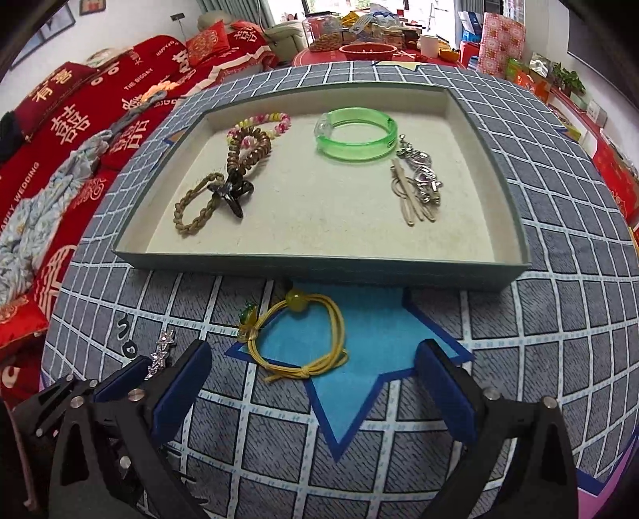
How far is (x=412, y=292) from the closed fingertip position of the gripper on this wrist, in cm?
6.1

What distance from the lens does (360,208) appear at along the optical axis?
6.26 inches

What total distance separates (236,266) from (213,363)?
6.2cm

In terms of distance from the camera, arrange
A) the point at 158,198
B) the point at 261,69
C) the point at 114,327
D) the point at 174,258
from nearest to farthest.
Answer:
the point at 174,258, the point at 114,327, the point at 158,198, the point at 261,69

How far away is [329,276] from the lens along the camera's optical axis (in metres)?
0.13

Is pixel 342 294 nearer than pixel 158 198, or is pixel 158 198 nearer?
pixel 342 294

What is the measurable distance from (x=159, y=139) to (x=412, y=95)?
0.40 m

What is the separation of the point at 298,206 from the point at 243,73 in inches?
72.62

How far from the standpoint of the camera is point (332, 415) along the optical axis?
0.362ft

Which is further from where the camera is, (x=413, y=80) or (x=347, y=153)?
(x=413, y=80)

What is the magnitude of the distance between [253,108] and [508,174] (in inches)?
10.81

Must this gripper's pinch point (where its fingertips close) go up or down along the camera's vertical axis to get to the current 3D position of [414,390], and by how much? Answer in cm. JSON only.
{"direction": "down", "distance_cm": 2.3}

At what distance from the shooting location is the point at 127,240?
171 mm

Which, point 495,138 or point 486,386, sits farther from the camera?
point 495,138

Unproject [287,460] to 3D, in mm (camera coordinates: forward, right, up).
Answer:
(103, -14, -100)

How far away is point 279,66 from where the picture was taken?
1739 mm

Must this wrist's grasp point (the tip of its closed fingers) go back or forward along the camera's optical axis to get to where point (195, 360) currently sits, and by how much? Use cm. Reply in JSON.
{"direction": "back", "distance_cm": 3.6}

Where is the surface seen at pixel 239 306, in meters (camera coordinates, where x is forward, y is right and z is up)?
(0.149, -0.046, -0.021)

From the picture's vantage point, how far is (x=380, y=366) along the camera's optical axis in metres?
0.12

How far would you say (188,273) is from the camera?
169mm

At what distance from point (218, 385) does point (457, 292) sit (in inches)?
5.89

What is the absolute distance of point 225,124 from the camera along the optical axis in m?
0.25

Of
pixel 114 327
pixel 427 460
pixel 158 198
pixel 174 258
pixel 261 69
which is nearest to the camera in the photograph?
pixel 427 460

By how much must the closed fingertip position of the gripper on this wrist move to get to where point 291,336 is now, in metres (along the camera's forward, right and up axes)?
(0.004, -0.013, 0.001)

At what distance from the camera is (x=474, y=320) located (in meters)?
0.12

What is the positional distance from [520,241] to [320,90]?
9.20 inches

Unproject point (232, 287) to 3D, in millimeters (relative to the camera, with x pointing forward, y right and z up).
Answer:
(156, -53, -9)
